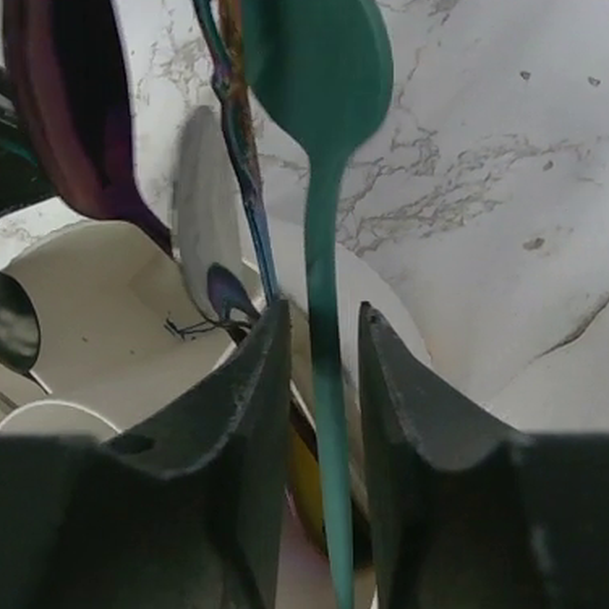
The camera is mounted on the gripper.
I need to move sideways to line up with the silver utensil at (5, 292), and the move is 8.7 cm left.
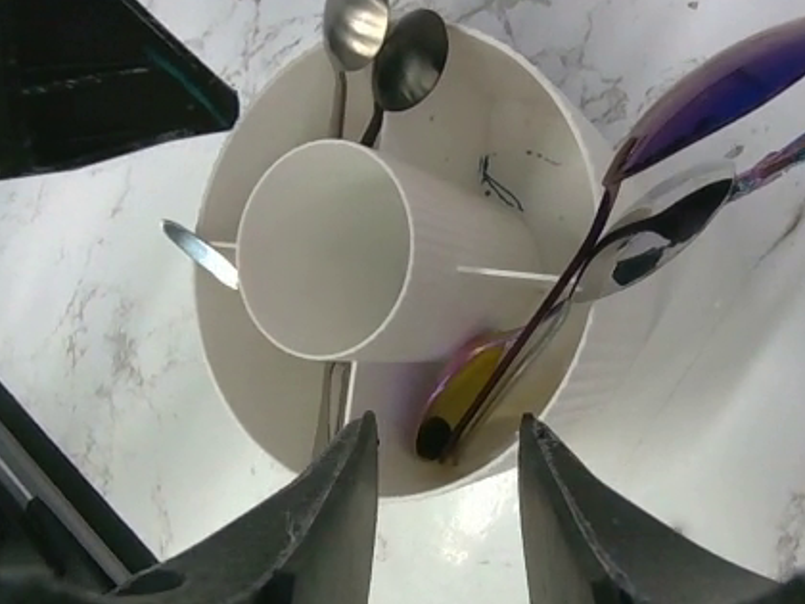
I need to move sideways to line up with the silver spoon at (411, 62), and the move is 1.1 cm left.
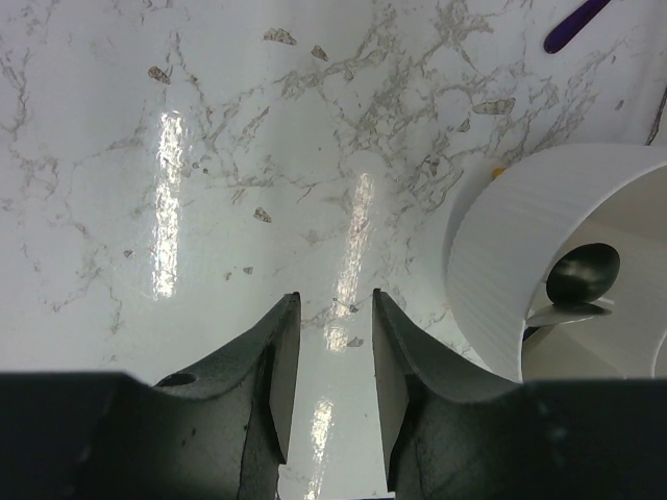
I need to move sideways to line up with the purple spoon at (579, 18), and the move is 13.8 cm right.
